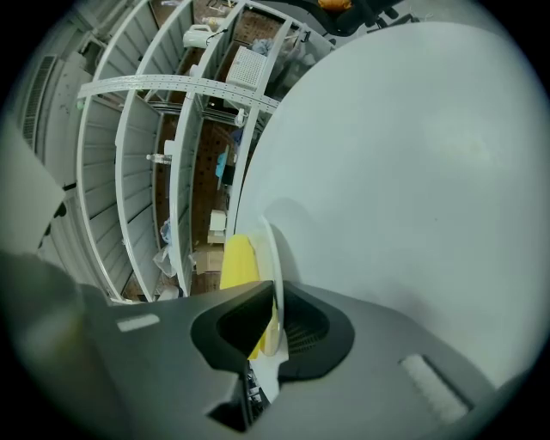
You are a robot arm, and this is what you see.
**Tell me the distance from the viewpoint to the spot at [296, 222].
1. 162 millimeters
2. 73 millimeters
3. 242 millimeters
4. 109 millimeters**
4

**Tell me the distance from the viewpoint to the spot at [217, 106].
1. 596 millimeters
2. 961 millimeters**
2

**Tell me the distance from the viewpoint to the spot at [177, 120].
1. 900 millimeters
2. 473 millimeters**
1

